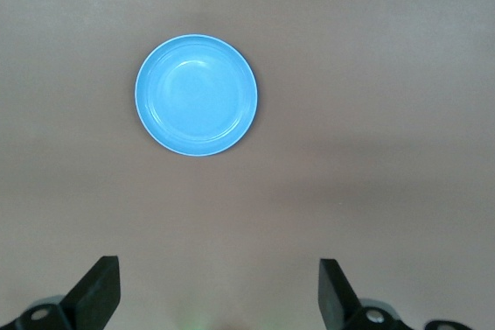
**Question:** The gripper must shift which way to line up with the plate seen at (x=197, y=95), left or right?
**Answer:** To grasp the plate seen at (x=197, y=95), the jaws have to slide left.

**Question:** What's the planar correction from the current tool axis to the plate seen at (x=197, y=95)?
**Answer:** In the gripper's frame, pointing the fingers straight at the plate seen at (x=197, y=95) calls for a shift of 0.065 metres to the left and 0.088 metres up.

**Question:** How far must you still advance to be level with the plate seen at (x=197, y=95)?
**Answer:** In the pointing direction, the distance still to close between the jaws and the plate seen at (x=197, y=95) is 0.419 metres.

